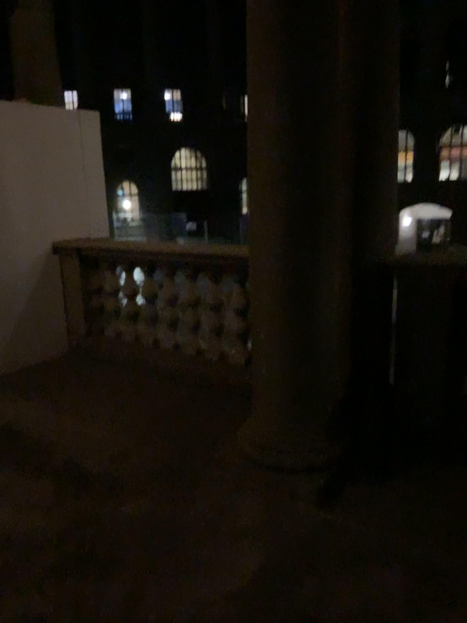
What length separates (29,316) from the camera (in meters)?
4.32

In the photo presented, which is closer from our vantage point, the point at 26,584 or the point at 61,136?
the point at 26,584

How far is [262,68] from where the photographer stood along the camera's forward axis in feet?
7.05

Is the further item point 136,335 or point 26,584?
point 136,335

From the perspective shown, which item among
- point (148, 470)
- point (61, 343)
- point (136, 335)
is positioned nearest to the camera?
point (148, 470)

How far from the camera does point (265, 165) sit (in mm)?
2211

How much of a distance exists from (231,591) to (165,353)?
2.31m

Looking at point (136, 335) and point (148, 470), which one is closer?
point (148, 470)

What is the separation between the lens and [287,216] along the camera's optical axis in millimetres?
2234

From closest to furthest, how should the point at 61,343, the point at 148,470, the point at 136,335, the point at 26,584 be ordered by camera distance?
the point at 26,584
the point at 148,470
the point at 136,335
the point at 61,343

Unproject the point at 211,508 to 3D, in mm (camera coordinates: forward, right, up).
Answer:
(2305, -92, -900)

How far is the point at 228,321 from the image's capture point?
11.7 feet

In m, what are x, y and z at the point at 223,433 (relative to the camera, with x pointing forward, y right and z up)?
(3.05, -0.05, -0.75)

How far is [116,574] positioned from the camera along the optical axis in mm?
1901

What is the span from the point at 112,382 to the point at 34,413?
653mm

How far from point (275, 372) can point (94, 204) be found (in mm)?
2937

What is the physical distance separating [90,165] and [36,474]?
287 centimetres

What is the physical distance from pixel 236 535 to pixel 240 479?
37cm

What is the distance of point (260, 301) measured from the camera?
7.79ft

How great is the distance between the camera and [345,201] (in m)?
2.66

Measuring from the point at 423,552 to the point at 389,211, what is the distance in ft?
5.44

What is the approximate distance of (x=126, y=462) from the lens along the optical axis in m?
2.72

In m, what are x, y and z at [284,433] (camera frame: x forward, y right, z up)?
(2.44, 0.24, -0.60)
